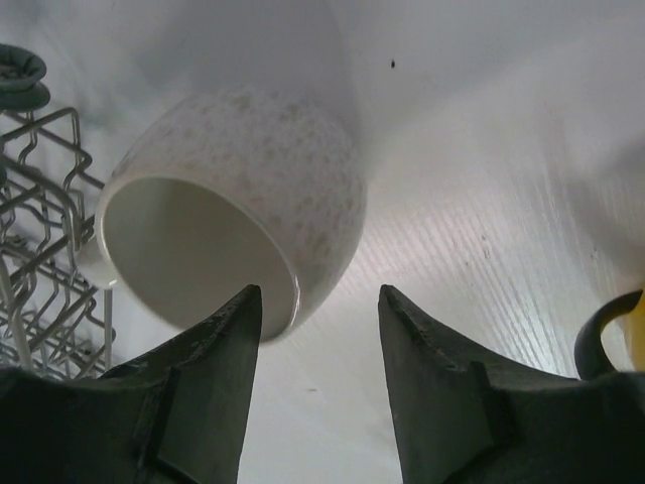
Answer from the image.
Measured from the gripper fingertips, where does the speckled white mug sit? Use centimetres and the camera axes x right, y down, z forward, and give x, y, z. (-2.2, -3.1, -4.0)
